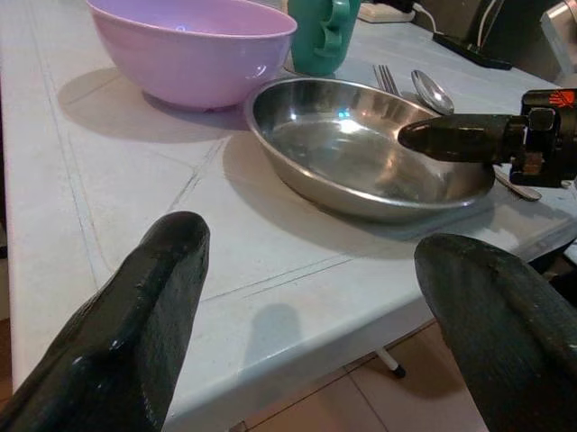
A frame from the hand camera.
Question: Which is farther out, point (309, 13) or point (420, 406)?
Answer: point (420, 406)

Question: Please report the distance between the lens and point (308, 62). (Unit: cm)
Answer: 35.5

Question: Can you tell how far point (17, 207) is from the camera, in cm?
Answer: 17.4

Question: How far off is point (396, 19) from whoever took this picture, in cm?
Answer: 77.8

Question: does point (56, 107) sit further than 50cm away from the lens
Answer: No

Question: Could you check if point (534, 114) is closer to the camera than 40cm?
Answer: Yes

